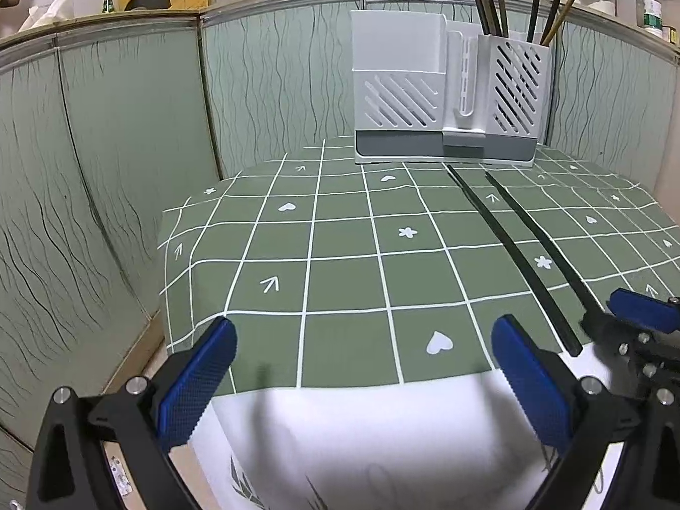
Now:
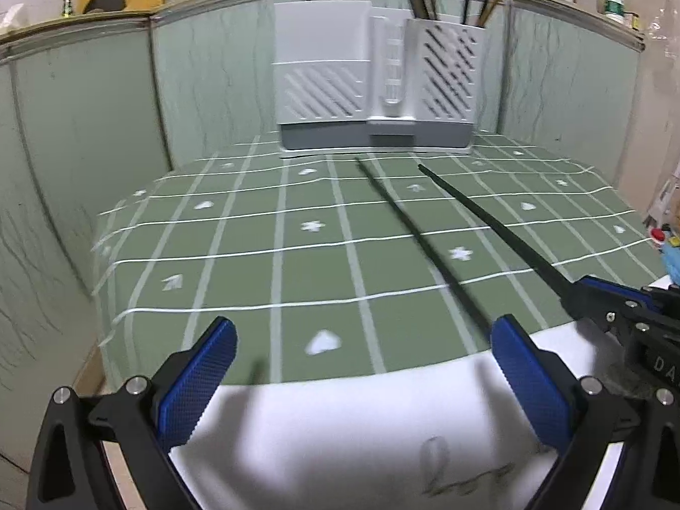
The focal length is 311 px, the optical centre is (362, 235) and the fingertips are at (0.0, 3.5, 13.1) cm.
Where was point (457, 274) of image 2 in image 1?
[541, 281]
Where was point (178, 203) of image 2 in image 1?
[257, 204]
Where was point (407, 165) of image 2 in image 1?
[478, 176]
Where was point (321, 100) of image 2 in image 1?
[398, 109]
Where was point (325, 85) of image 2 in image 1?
[402, 95]
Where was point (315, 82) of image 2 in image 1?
[392, 91]
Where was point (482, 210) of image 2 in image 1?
[534, 223]
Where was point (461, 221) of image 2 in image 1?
[529, 233]
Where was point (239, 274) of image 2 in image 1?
[335, 279]
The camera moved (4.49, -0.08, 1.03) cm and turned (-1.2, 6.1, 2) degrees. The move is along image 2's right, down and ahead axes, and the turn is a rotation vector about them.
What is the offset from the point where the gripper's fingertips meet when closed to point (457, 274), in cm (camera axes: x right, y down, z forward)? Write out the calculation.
Same point in image 1: (541, 281)
Lens distortion: too large to triangulate
Estimated depth ≈ 18.8 cm
Right of the camera ≈ 6.0 cm
Down from the camera ≈ 2.4 cm
Offset = (right, down, depth) − fingertips = (6.0, 2.4, 18.8) − (0.0, 3.5, 13.1) = (6.0, -1.1, 5.7) cm
If I closed now, would that point be between the fingertips? no
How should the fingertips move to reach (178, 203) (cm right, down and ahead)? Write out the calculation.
Same point in image 1: (257, 204)
Lens distortion: too large to triangulate
Estimated depth ≈ 25.7 cm
Right of the camera ≈ -17.4 cm
Down from the camera ≈ -3.0 cm
Offset = (right, down, depth) − fingertips = (-17.4, -3.0, 25.7) − (0.0, 3.5, 13.1) = (-17.4, -6.5, 12.6) cm
If I closed now, would that point be between the fingertips? no
